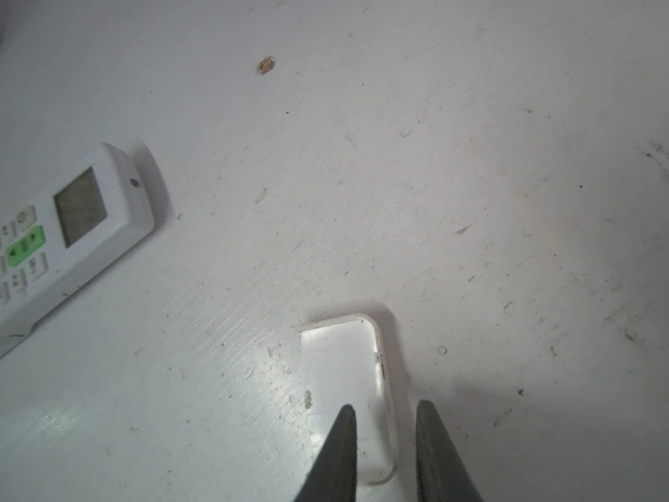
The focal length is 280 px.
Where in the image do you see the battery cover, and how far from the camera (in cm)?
(338, 361), 10.5 cm

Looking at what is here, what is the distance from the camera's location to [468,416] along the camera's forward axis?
9.2cm

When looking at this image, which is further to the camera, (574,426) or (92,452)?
(92,452)

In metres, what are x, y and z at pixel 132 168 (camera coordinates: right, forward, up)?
(-0.110, 0.178, 0.042)

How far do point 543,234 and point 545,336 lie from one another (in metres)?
0.037

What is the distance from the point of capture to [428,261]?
4.39 inches

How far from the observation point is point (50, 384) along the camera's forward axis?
16.5cm

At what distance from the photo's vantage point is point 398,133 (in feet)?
0.438

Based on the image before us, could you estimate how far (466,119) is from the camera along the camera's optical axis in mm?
123

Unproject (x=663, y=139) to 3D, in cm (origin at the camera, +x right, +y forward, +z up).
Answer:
(12.9, 9.3, 4.2)

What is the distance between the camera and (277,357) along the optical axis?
12.4 centimetres

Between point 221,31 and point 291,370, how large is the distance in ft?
0.665

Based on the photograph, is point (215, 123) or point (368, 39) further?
point (215, 123)

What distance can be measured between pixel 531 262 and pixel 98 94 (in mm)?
284

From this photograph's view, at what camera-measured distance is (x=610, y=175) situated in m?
0.096

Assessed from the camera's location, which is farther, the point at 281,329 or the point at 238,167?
the point at 238,167

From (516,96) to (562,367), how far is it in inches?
4.30

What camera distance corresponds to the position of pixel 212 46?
0.650 feet
